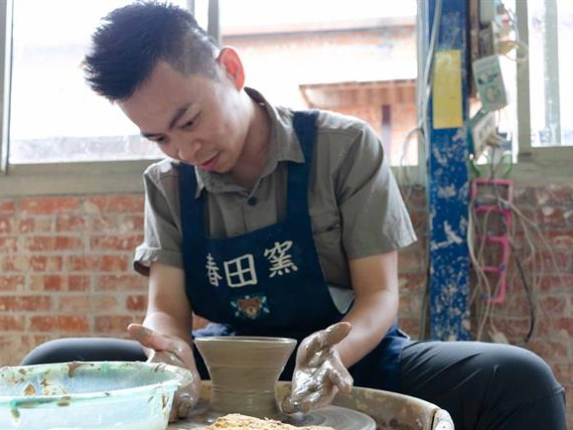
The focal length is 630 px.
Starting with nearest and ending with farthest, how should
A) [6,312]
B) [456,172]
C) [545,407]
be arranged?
[545,407] → [456,172] → [6,312]

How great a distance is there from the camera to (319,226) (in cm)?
136

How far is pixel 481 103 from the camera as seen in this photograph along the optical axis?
78.1 inches

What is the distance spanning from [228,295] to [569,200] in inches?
46.5

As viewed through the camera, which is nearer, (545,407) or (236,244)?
(545,407)

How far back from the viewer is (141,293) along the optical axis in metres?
2.20

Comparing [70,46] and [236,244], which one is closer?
[236,244]

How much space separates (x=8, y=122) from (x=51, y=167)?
0.29 m

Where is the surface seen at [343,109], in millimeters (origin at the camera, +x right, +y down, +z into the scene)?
(246, -458, 2744)

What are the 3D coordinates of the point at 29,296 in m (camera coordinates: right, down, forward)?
(-0.93, 0.29, 2.29)

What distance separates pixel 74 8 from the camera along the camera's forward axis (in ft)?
8.13

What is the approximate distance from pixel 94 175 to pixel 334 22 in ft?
3.45

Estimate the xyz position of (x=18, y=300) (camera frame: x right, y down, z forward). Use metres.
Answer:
(-0.97, 0.31, 2.30)

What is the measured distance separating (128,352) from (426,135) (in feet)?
3.80

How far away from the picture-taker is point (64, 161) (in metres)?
2.38

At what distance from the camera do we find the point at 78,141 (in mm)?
2410

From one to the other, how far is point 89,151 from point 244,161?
1.15 m

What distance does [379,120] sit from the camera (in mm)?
2679

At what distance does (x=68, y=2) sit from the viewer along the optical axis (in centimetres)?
249

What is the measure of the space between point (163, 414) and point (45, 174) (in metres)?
1.86

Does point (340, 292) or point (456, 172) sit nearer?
point (340, 292)

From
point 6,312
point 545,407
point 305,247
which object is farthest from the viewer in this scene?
point 6,312

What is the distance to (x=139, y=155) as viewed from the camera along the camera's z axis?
2350mm
